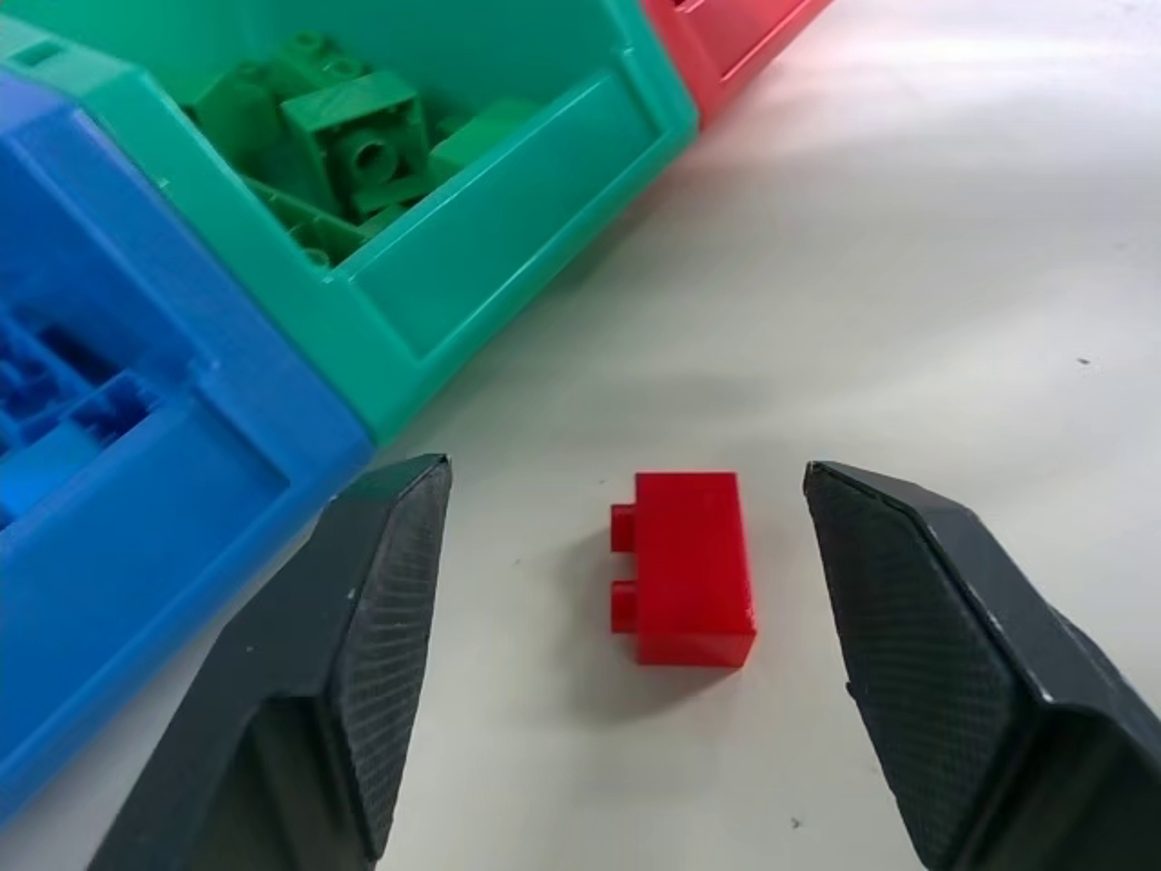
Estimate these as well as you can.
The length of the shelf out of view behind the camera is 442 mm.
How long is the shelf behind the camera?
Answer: 442 mm
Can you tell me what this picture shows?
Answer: A small toy brick lies on a pale surface between two dark gripper fingers, with colourful plastic bins nearby.
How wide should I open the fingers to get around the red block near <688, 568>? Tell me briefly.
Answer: Best guess: 0.020m.
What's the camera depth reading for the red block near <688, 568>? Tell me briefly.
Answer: Estimated at 0.123m.
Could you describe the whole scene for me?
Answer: Two black gripper fingers reach in from the bottom, on either side of a red toy brick on a whitish surface. Blue, green and red plastic bins run diagonally across the upper left. The blue and green bins hold pieces matching their own colours.
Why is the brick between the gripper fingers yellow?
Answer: It's red, not yellow.
